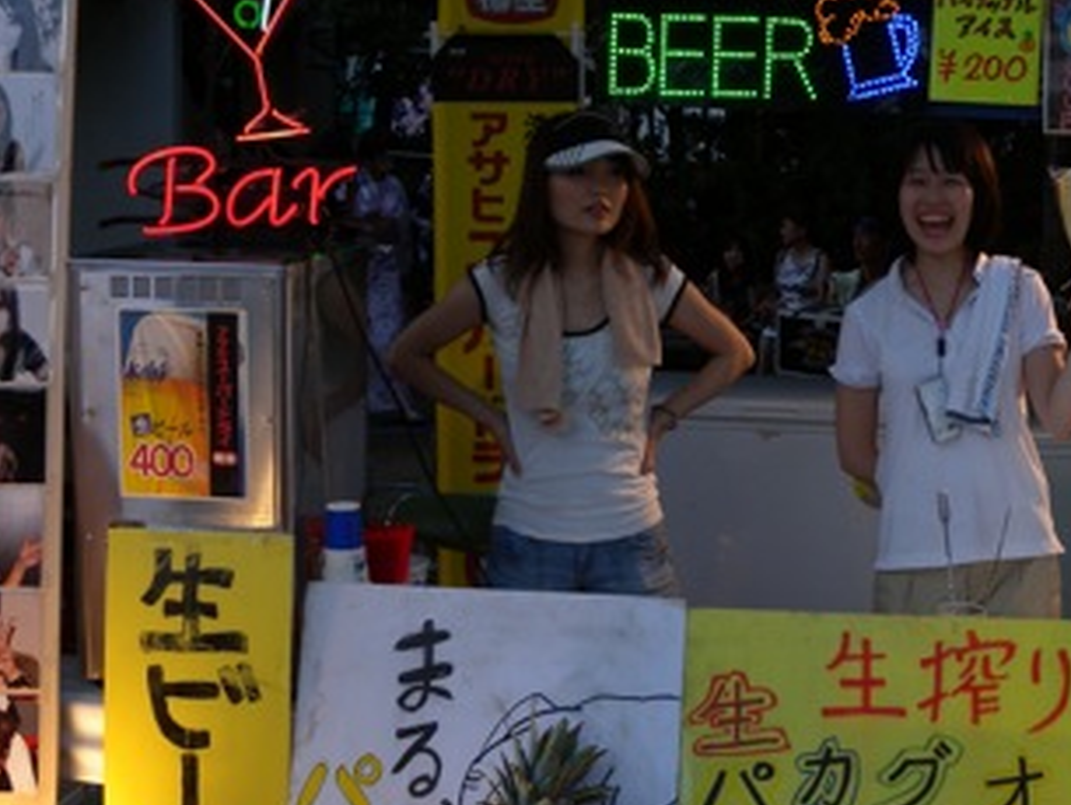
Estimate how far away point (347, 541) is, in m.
3.902
